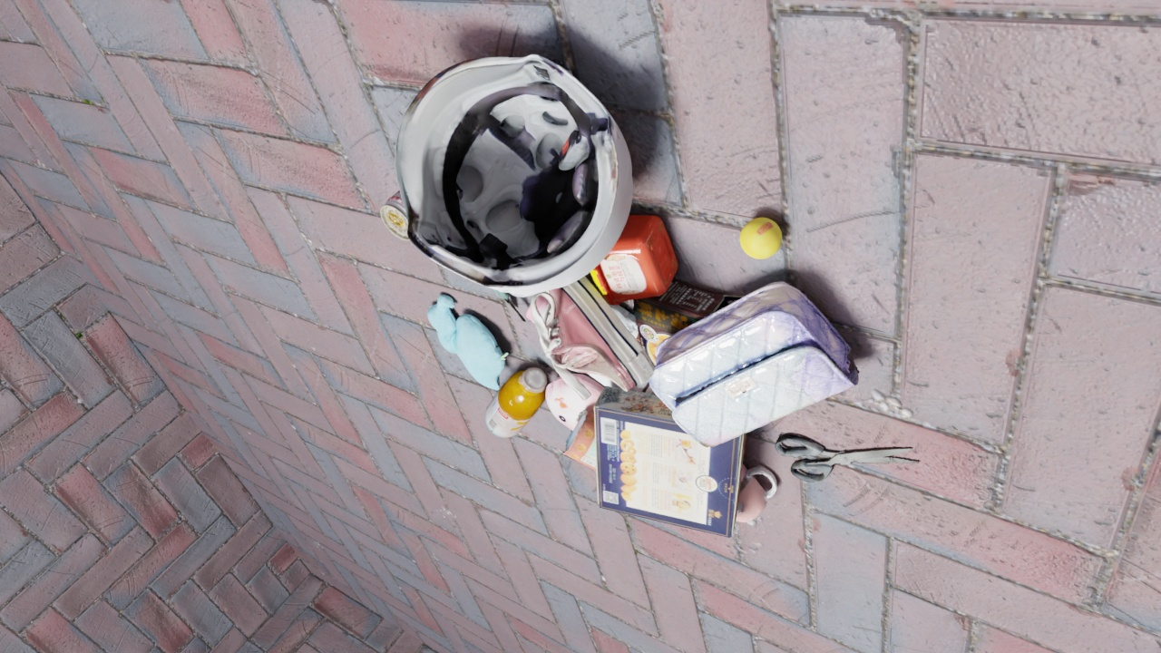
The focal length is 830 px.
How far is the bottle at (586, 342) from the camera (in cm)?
107.5
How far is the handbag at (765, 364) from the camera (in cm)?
87.8
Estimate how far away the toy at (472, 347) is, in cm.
127.8
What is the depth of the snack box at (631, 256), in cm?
91.1
